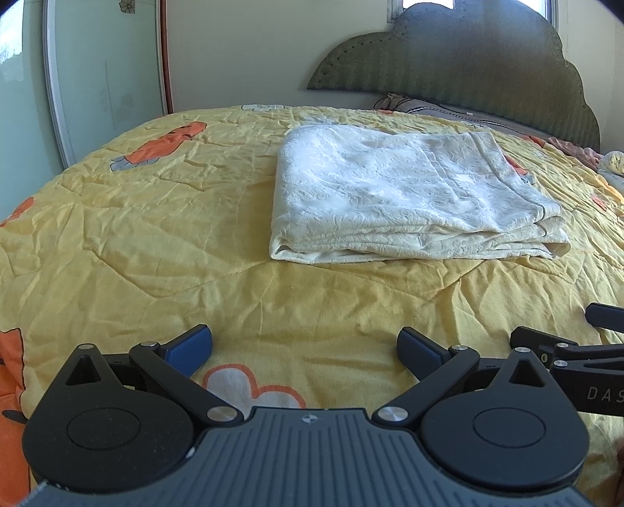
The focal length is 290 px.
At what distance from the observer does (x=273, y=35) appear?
1.067m

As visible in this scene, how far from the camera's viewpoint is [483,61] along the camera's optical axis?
40.36 inches

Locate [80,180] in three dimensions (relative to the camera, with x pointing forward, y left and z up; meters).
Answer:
(0.297, 0.314, 0.111)

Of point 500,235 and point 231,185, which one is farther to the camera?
point 231,185

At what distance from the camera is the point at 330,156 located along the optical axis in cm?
27.1

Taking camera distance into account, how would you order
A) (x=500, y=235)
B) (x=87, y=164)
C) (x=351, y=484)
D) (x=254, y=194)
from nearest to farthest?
(x=351, y=484) → (x=500, y=235) → (x=254, y=194) → (x=87, y=164)

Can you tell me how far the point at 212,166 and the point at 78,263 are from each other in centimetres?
19.4

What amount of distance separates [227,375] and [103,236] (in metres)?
0.179

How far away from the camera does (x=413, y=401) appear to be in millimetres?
66

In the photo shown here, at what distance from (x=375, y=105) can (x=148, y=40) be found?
115.5 cm

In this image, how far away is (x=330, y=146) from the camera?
0.283 metres

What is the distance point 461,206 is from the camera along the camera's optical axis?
0.209m

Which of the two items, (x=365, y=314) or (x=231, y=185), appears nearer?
(x=365, y=314)

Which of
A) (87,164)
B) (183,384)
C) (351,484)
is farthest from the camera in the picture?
(87,164)

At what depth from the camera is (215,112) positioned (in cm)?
59.3

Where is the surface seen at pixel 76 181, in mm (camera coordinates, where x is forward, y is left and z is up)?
(296, 321, 110)

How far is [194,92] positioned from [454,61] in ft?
4.376

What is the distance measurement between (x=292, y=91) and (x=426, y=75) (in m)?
0.674

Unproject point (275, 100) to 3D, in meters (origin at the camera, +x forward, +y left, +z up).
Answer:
(1.286, 0.162, 0.802)

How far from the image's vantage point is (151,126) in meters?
0.517

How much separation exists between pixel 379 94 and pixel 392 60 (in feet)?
0.640

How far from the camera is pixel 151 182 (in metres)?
0.287

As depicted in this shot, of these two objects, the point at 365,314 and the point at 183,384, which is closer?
the point at 183,384
